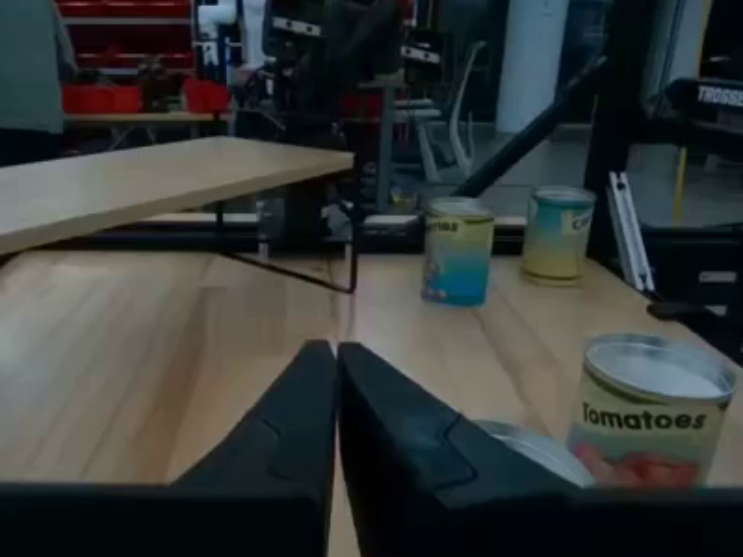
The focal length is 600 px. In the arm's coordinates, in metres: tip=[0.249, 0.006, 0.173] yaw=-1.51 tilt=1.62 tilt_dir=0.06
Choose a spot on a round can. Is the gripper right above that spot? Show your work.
Round can: at (654, 385)
Spot straight below the gripper: below the image
Error right in the image ≈ 0.169 m
Error up in the image ≈ 0.164 m
Image right, in the arm's axes = (cos(yaw), sin(yaw)) = (cos(-1.51), sin(-1.51)) = (0.061, -0.998)
Image up, in the arm's axes = (-sin(yaw), cos(yaw)) = (0.998, 0.061)
Move = error right * image right + error up * image up = 0.169 * (0.061, -0.998) + 0.164 * (0.998, 0.061) = (0.174, -0.159) m
Target = tip + move = (0.249, 0.006) + (0.174, -0.159) = (0.423, -0.153) m
Distance to move = sqrt(0.174^2 + (-0.159)^2) = 0.236 m
Lined up (within 0.02 m)? 0.236 >= 0.02, so no
